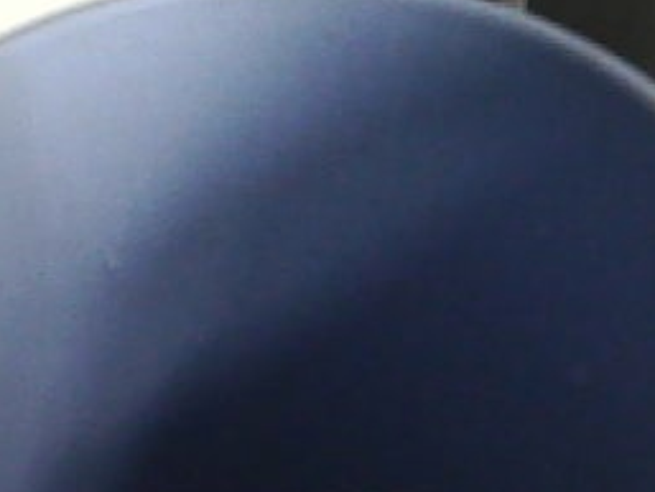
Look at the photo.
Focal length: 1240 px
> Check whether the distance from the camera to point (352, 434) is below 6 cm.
no
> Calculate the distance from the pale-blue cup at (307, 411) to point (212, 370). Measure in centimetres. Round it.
roughly 1 cm
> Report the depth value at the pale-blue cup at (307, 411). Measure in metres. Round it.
roughly 0.13 m
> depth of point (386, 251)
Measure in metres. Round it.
roughly 0.12 m
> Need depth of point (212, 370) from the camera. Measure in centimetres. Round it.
roughly 13 cm
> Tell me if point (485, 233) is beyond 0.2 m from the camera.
no
